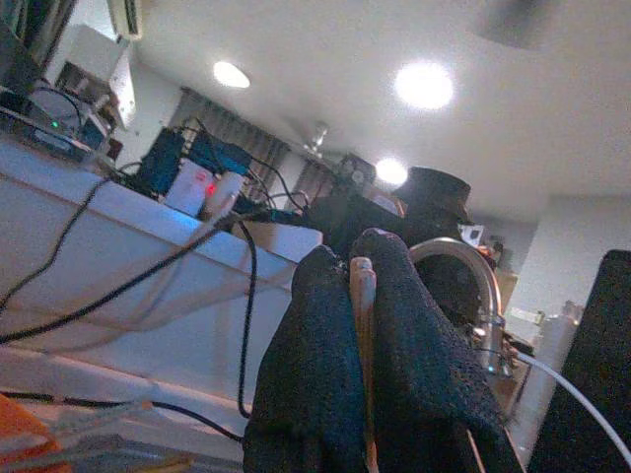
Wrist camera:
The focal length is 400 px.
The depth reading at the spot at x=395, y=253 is 3 inches.
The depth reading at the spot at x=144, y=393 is 18 inches.
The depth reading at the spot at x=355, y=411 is 2 inches.
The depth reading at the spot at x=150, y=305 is 17 inches.
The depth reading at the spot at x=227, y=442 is 18 inches.
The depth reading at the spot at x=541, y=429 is 22 inches.
